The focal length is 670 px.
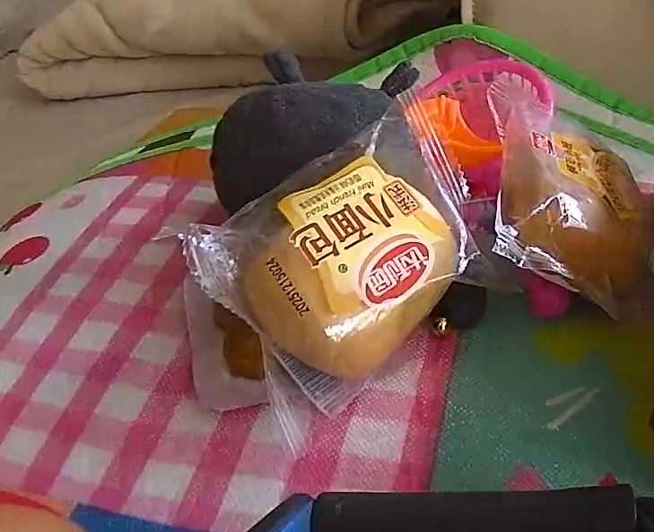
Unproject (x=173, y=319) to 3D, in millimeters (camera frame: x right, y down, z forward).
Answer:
(-62, 20, 265)

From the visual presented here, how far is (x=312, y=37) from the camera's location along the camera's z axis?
0.61 metres

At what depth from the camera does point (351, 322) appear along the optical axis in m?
0.20

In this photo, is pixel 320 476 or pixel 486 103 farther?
pixel 486 103

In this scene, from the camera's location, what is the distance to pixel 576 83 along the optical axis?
0.39 meters

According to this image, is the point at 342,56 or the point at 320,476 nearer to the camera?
the point at 320,476

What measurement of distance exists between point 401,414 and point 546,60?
0.28 metres

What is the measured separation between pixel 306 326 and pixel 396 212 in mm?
48

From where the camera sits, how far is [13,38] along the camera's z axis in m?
1.20

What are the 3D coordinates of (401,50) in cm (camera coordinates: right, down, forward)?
(4.5, -14.4, 43.0)

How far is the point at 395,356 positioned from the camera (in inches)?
9.09

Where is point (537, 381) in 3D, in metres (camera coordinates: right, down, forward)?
(0.069, 0.038, 0.210)

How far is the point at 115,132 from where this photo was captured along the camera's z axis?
653 mm

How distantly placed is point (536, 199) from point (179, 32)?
0.55 m

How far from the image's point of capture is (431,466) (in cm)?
18.9

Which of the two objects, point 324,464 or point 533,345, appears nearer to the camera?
point 324,464

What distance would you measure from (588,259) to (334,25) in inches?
17.88

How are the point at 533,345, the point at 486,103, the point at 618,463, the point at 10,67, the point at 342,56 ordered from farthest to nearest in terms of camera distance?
the point at 10,67 → the point at 342,56 → the point at 486,103 → the point at 533,345 → the point at 618,463

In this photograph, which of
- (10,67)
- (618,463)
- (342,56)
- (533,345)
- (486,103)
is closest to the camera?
(618,463)

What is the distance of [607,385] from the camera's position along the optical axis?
0.20 meters

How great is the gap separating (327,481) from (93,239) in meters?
0.19

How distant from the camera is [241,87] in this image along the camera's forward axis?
67.7cm

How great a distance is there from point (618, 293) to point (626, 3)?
0.23 meters
